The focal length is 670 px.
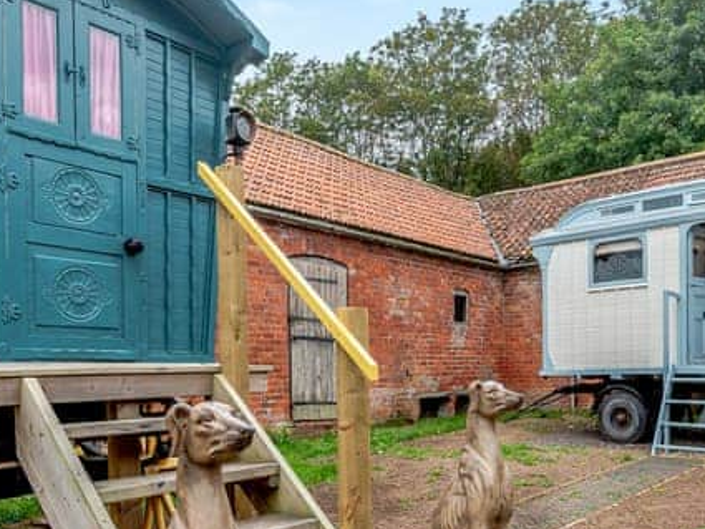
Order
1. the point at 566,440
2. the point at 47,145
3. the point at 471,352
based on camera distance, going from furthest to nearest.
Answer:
1. the point at 471,352
2. the point at 566,440
3. the point at 47,145

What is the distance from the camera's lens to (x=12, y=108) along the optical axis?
392cm

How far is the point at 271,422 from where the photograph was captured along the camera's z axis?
30.7 ft

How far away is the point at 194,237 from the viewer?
458cm

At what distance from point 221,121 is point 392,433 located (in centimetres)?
622

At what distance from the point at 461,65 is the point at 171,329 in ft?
74.2

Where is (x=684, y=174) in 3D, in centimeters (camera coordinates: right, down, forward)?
(651, -175, 1278)

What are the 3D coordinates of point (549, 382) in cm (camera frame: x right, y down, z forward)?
(403, 239, 1307)

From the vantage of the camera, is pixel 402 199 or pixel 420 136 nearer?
pixel 402 199

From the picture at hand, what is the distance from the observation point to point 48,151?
403 centimetres

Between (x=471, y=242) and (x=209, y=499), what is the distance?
40.8 ft

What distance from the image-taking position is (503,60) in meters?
25.0

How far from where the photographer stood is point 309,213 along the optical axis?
10171 mm

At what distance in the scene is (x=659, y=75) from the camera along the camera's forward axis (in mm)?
16587

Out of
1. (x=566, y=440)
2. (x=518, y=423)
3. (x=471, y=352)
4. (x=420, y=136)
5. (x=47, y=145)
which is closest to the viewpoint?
(x=47, y=145)

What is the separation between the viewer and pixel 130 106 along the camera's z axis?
4.36 meters

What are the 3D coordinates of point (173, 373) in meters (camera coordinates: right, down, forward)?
(-0.92, 0.59, 3.60)

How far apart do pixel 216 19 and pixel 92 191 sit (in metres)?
1.36

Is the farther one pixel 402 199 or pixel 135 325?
pixel 402 199

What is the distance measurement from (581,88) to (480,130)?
21.3 ft

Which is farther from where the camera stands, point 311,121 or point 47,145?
point 311,121

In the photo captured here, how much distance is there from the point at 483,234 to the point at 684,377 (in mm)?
6948

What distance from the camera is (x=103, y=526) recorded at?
247 cm
